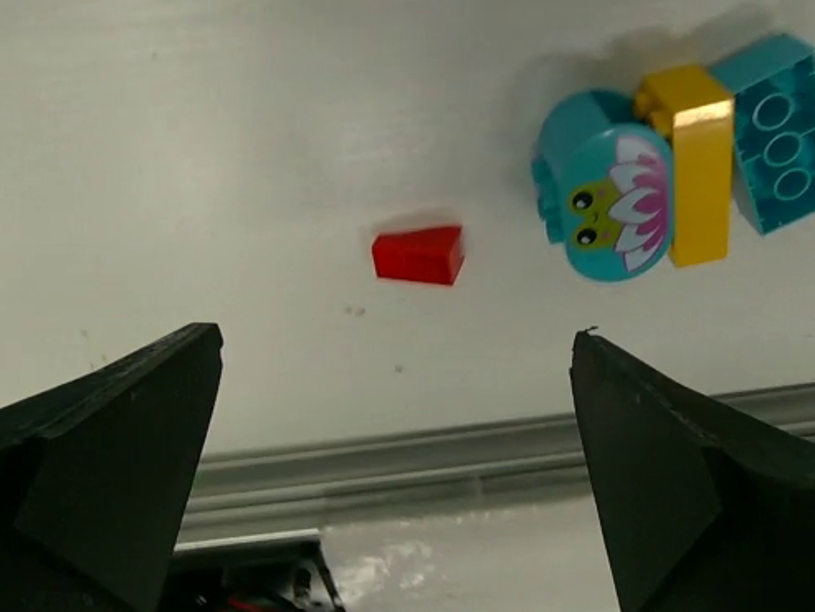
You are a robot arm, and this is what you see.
From the camera's view, which side of the yellow lego near [685, 103] should I push, left or right, to slide it away from the small red lego near [424, 255]?
Left

Which of the yellow lego near [685, 103] or the small red lego near [424, 255] sits with a smaller gap to the image's lower border?
The small red lego

Suppose the yellow lego near [685, 103] gets flicked horizontally so it leaves the picture as soon as possible. Does it go right or left?
Right

